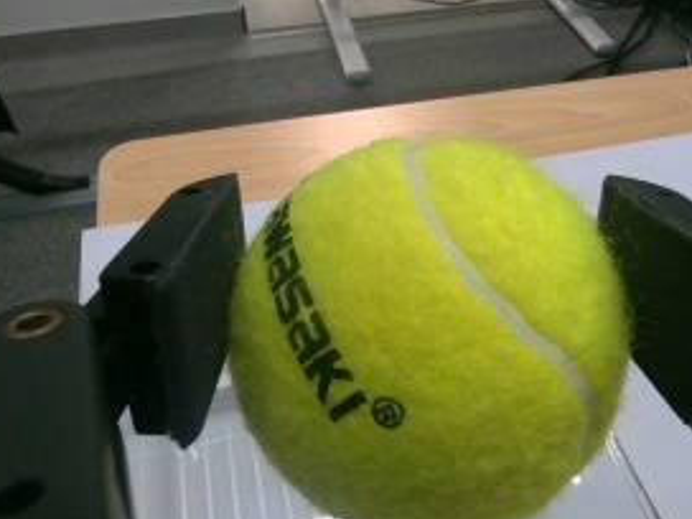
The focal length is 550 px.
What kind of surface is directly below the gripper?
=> It is a light wood-coloured tabletop partly covered by something flat and white.
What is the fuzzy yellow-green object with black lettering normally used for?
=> It is normally used for playing tennis.
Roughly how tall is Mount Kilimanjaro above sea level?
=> Mount Kilimanjaro is about 5,895 metres tall.
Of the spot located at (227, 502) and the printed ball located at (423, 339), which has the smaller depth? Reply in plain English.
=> Pretty sure it's the printed ball.
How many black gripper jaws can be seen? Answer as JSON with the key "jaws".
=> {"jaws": 2}
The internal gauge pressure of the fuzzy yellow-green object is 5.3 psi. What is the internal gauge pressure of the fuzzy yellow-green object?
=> Its internal gauge pressure is 5.3 psi.
